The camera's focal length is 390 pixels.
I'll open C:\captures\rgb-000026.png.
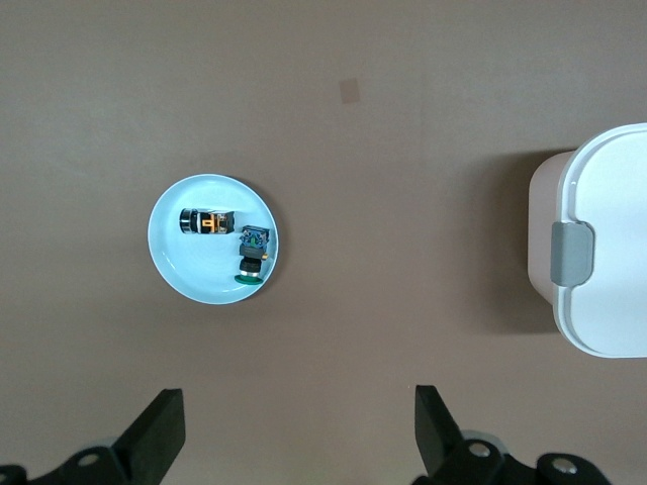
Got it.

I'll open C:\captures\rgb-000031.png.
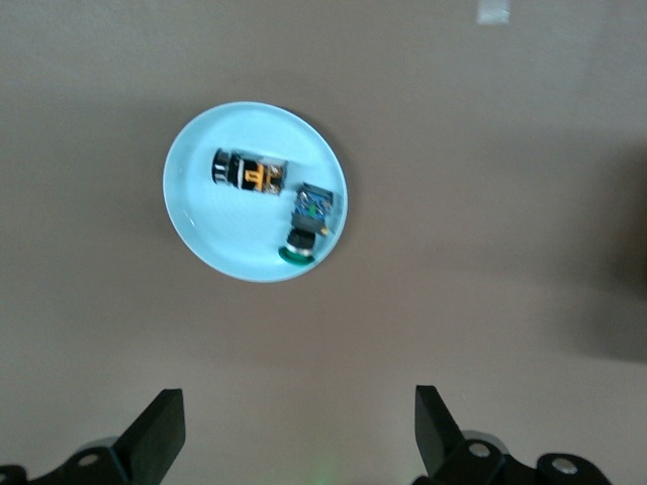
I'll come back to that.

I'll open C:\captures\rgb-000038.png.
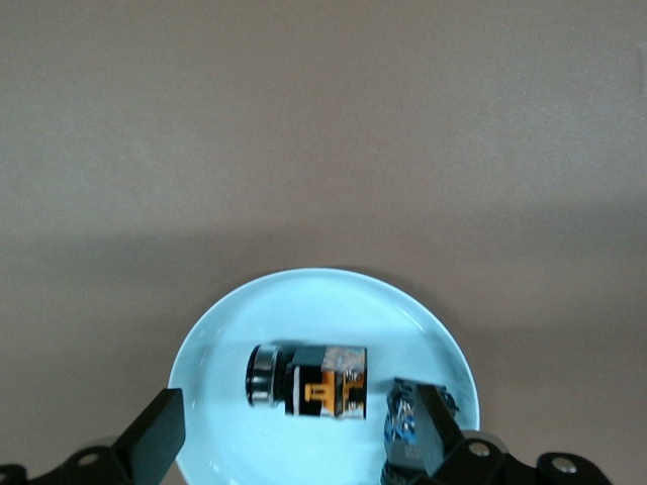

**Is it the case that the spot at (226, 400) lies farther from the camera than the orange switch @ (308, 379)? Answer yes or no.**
yes

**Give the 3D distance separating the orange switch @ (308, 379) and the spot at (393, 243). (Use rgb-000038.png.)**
91 mm

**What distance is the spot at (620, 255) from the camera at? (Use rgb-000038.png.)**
224 mm

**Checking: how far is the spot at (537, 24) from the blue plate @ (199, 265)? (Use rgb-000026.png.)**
544 mm

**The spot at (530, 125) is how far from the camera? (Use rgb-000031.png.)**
363 mm

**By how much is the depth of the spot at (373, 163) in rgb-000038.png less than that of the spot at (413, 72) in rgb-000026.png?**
273 mm

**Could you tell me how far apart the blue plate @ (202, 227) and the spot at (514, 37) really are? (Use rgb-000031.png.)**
348 mm

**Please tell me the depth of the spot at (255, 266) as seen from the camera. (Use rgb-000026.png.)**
540 mm

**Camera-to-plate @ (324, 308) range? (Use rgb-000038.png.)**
237 mm

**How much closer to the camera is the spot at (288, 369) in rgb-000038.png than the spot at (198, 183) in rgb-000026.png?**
331 mm

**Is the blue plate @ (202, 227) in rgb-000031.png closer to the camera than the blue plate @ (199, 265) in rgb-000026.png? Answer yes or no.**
yes

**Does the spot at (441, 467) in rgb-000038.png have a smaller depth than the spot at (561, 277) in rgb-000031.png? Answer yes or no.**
yes

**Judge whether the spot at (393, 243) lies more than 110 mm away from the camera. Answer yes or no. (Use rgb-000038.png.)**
yes

